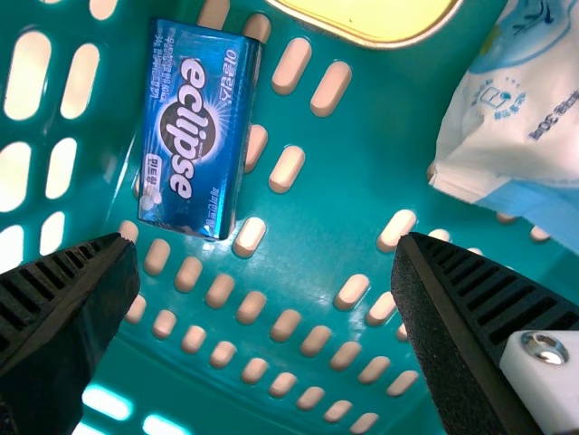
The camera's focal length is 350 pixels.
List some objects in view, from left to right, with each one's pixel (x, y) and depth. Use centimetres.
blue gum pack: [201, 82], 12.7 cm
green plastic basket: [264, 329], 18.7 cm
white plastic packet: [507, 140], 9.8 cm

